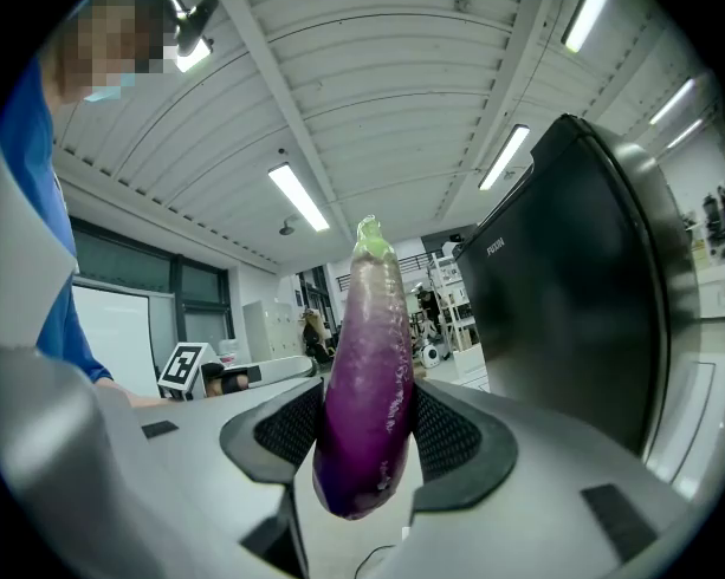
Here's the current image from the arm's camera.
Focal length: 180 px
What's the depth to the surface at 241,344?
About 2.541 meters.
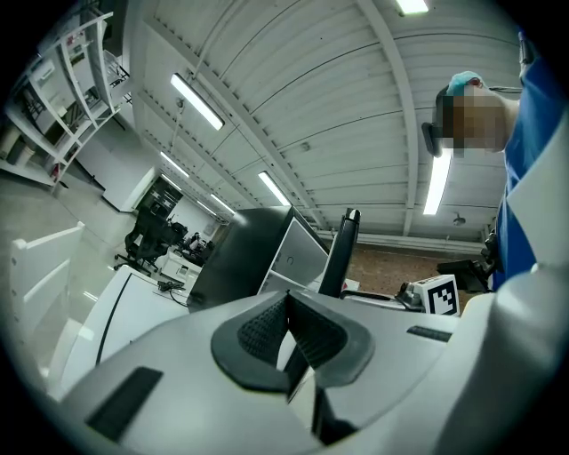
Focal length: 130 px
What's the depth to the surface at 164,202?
About 4.045 meters.
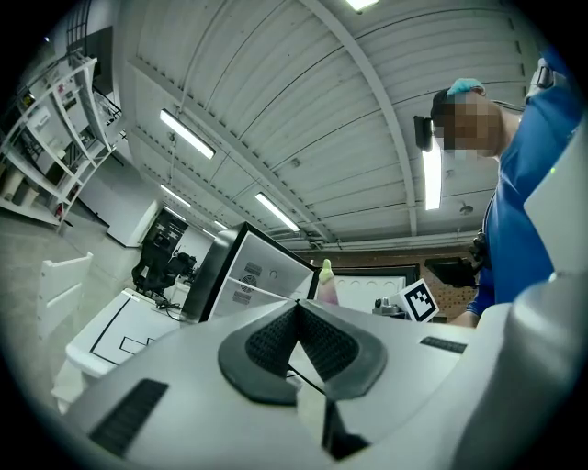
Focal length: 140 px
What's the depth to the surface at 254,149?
About 2.022 meters.
